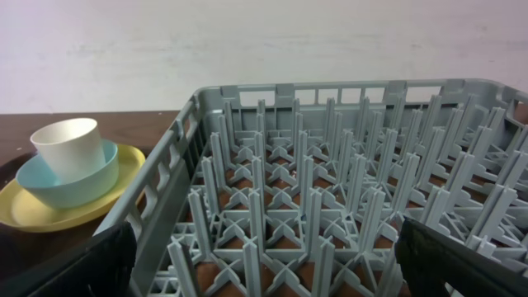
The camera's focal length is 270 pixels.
So how far away from us is the yellow plate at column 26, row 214 in this picture?
33.7 cm
So how far away from us is the light blue bowl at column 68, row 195 in this picture?
33.2 cm
Relative to where the hand is now, is the light blue bowl left or right?
left
How far do I shift left or right to line up with the yellow plate?
30.0 cm left
